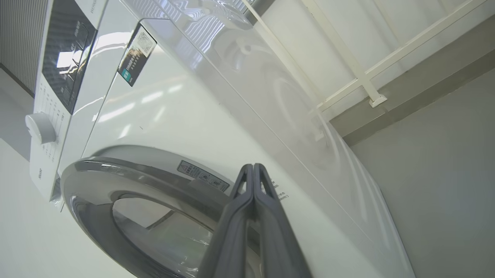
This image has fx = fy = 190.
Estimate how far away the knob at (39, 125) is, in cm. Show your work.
Real span ≈ 4.9 cm
Edges: (34, 113), (47, 143)
Span in the image = sqrt((47 - 34)^2 + (143 - 113)^2) = 33 px
Depth = focal length * real span / span in the image = 190 * 4.9 / 33 = 28.2 cm
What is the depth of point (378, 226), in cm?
35.3
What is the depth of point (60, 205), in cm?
42.8
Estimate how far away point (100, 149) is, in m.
0.275
